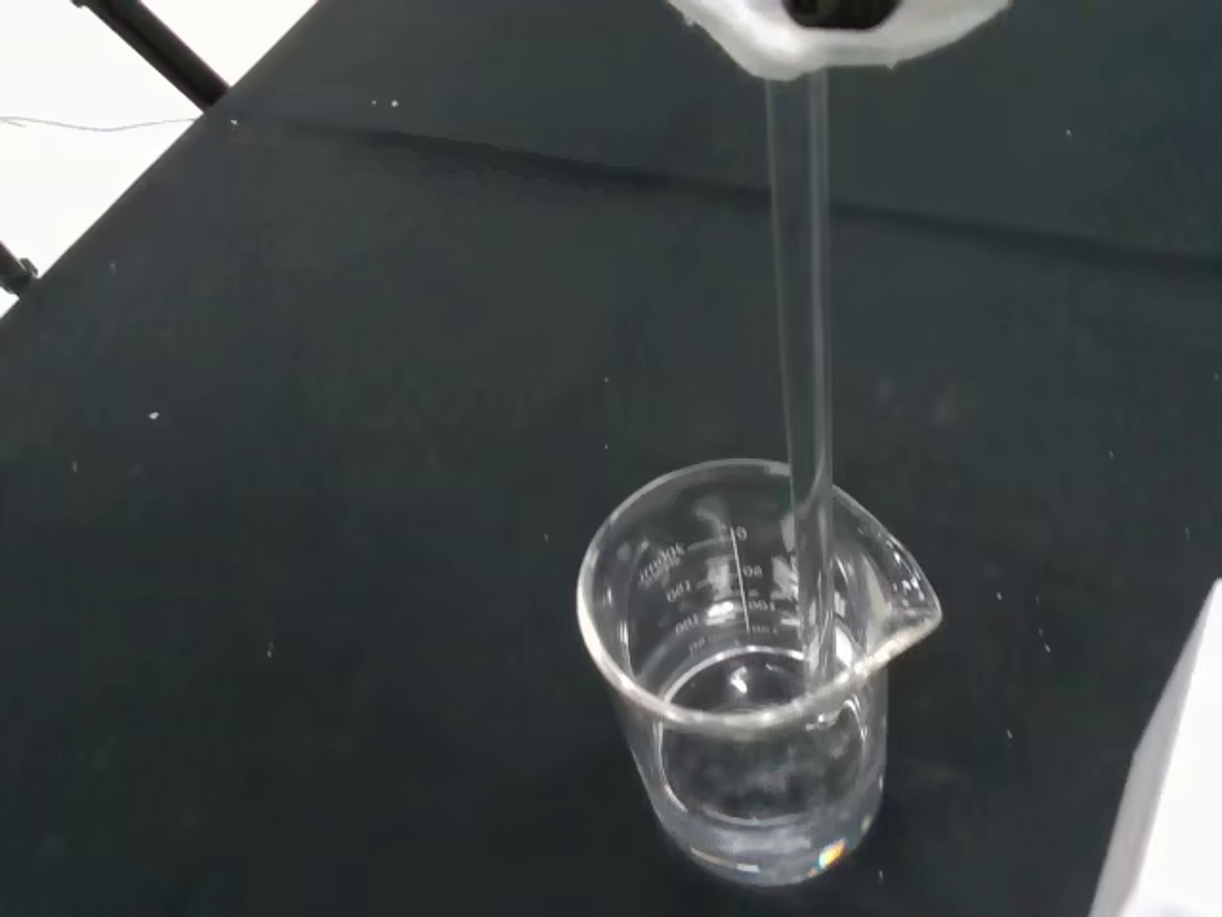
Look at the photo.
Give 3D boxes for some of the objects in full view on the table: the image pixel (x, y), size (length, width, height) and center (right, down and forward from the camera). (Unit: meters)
- clear glass beaker: [758, 772]; [0.067, 0.067, 0.097]; [0.034, 0.058, 0.289] m

